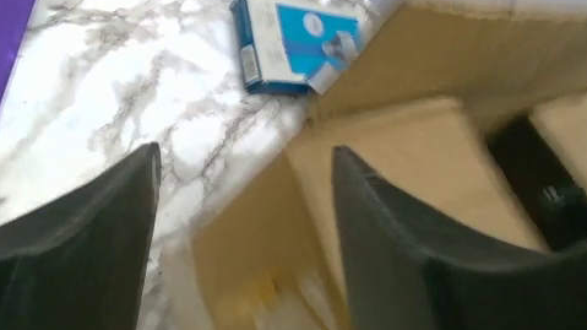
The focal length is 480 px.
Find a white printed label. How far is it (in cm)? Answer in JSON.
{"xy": [250, 65], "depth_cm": 51.1}
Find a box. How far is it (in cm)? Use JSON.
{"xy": [295, 46], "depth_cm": 54.9}
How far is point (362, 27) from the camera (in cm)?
62.8
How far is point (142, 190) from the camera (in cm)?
12.5
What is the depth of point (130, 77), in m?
0.450
